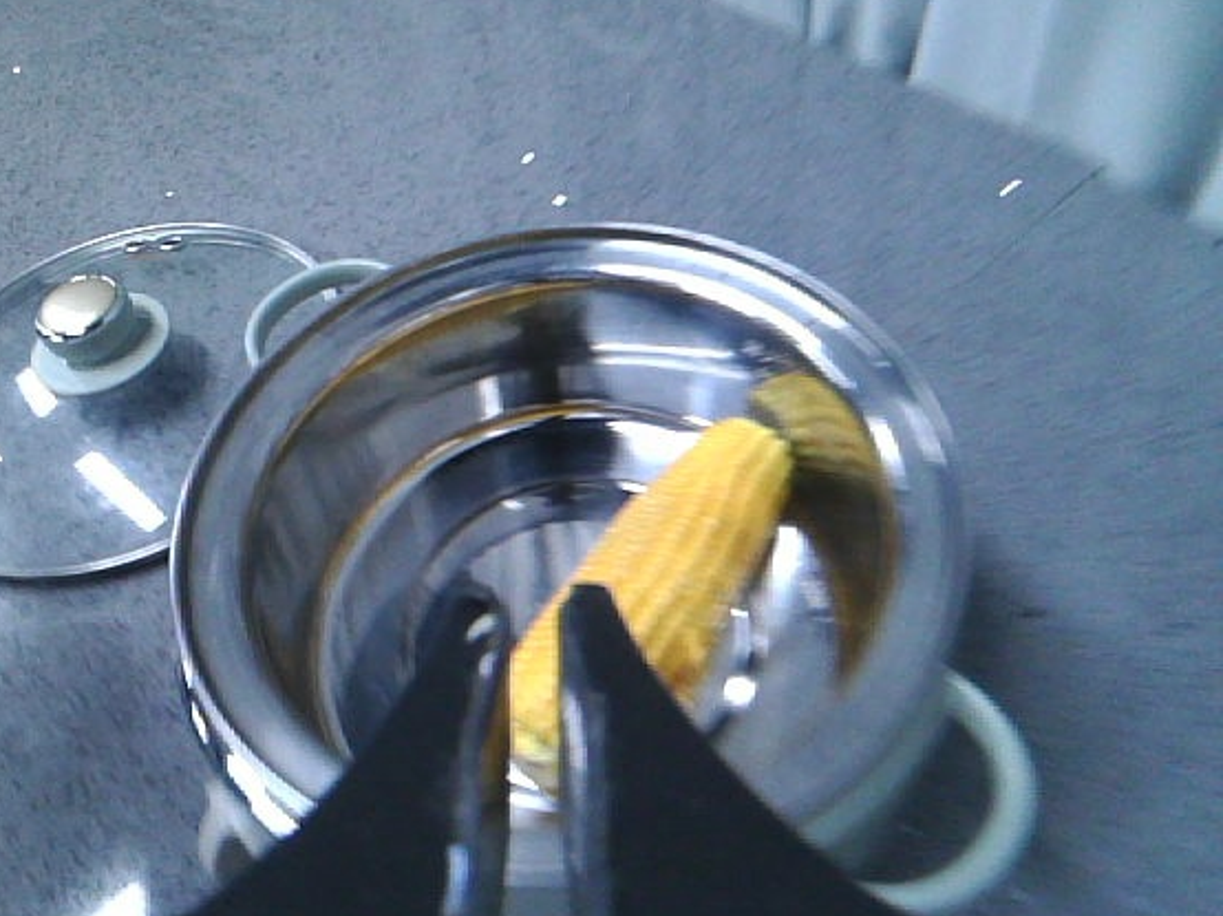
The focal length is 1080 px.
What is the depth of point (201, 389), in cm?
56.2
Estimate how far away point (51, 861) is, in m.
0.406
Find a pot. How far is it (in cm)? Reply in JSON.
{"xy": [480, 402], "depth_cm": 43.3}
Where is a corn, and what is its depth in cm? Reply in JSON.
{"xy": [681, 548], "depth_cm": 36.2}
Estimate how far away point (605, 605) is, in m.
0.101
